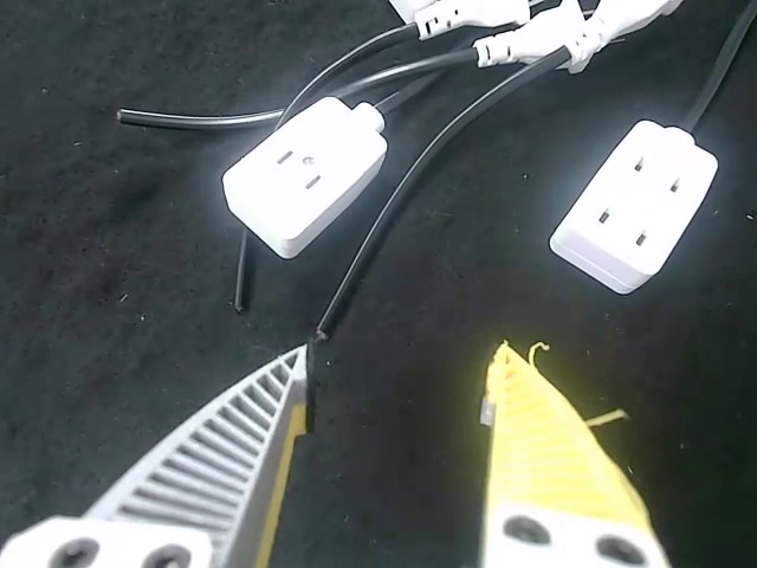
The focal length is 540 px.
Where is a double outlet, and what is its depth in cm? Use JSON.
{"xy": [635, 205], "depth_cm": 15.5}
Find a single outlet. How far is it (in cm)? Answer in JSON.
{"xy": [305, 176], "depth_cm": 16.4}
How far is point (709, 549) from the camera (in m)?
0.146
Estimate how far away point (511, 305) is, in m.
0.170
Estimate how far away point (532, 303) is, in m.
0.169
